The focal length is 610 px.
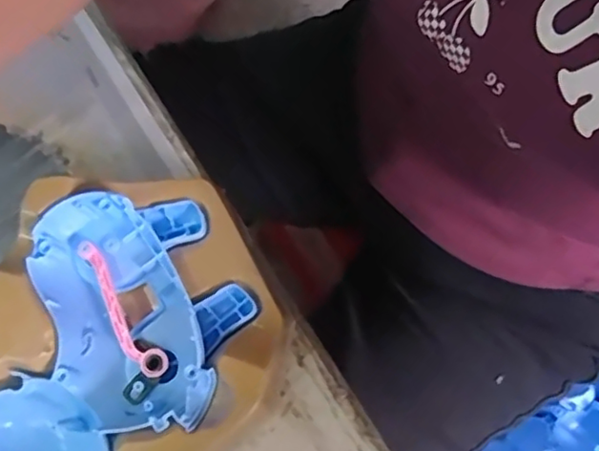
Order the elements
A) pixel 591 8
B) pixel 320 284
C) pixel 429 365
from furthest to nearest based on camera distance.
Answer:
pixel 320 284, pixel 429 365, pixel 591 8

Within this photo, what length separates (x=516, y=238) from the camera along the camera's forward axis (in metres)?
0.38

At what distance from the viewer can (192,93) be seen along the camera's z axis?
0.57 metres

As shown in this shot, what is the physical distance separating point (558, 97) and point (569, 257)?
18.9 centimetres

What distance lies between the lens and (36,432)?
29.3 cm

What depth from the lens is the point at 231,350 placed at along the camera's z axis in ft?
0.94

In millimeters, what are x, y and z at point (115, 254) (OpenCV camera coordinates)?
(-96, 15, 318)

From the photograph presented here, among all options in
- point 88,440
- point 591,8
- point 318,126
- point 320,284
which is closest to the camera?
point 591,8

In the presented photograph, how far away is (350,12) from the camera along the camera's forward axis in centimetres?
57.5

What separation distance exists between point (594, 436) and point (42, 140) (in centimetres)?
64.9

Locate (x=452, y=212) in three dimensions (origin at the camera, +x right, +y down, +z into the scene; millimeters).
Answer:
(98, -8, 390)

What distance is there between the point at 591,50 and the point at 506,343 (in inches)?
10.54

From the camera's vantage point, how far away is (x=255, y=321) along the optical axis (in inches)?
11.95

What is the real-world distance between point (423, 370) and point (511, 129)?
0.716 ft

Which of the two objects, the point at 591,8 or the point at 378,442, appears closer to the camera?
the point at 591,8

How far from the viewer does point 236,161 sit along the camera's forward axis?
57.1cm

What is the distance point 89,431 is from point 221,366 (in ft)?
0.26

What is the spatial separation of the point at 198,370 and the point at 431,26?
184 mm

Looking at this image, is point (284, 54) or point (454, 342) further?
point (284, 54)

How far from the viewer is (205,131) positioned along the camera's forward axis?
1.867 feet

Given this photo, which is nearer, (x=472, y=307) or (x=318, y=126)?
(x=472, y=307)

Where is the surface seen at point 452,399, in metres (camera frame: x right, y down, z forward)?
(0.106, 0.120, 0.419)

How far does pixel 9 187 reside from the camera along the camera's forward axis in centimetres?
37.3
